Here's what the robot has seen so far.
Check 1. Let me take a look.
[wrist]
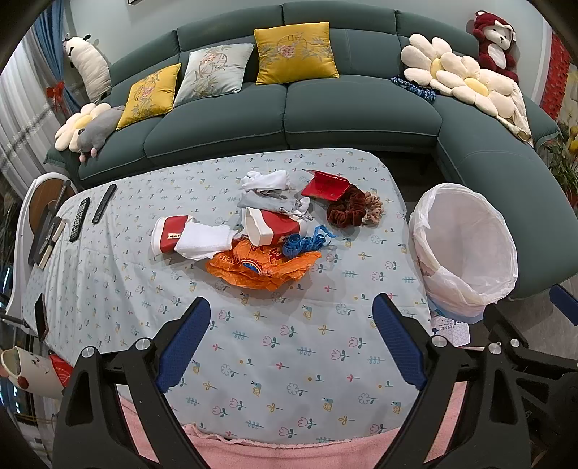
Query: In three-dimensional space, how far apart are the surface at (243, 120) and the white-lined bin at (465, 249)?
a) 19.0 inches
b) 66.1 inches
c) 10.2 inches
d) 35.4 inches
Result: d) 35.4 inches
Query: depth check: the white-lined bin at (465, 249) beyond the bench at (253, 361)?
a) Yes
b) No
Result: a) Yes
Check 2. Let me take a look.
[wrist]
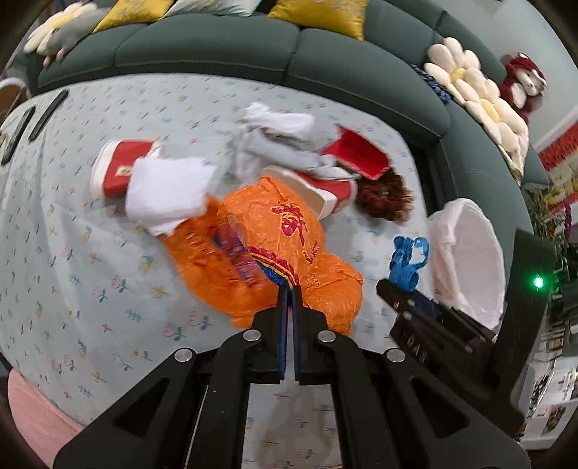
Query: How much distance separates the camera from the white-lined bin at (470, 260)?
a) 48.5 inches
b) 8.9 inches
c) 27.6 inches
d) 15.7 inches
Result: d) 15.7 inches
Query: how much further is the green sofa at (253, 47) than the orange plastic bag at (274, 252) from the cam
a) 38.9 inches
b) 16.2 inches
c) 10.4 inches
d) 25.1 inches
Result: b) 16.2 inches
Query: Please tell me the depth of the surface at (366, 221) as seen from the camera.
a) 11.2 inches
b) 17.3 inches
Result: a) 11.2 inches
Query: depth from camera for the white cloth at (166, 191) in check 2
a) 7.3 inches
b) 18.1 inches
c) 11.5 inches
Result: a) 7.3 inches
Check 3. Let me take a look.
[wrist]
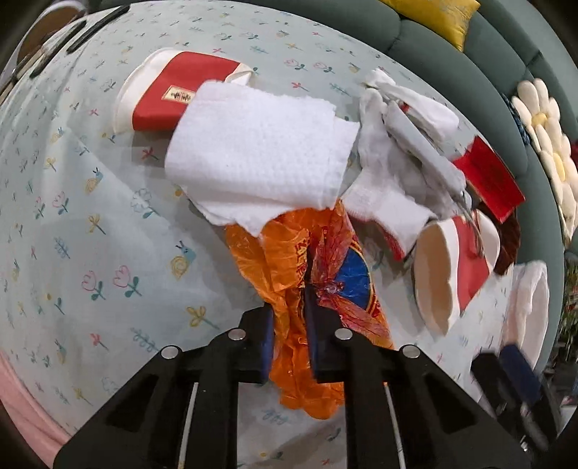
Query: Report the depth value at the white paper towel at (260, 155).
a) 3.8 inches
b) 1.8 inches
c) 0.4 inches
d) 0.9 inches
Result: a) 3.8 inches
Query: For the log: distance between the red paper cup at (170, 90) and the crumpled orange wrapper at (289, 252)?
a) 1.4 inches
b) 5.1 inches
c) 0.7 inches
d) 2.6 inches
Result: b) 5.1 inches
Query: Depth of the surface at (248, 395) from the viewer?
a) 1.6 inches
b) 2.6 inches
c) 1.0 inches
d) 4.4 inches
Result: d) 4.4 inches
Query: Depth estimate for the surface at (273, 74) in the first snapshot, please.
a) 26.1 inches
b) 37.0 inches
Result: b) 37.0 inches
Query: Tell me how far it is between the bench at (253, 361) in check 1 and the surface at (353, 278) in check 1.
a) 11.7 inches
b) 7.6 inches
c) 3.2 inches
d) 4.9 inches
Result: b) 7.6 inches
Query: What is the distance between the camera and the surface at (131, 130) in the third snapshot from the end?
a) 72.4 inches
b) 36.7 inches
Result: b) 36.7 inches
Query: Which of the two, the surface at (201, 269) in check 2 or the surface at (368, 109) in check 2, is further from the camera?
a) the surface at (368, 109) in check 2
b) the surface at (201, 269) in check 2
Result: a) the surface at (368, 109) in check 2
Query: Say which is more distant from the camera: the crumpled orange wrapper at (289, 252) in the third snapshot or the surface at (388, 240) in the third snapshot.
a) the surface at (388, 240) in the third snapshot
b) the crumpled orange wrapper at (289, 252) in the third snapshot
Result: a) the surface at (388, 240) in the third snapshot
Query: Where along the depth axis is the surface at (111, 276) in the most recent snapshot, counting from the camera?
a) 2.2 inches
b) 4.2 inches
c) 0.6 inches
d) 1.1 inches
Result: b) 4.2 inches
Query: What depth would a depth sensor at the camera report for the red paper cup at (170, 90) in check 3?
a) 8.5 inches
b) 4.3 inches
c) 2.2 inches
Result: b) 4.3 inches
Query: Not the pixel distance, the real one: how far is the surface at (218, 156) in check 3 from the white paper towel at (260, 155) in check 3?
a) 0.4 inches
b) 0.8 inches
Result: b) 0.8 inches
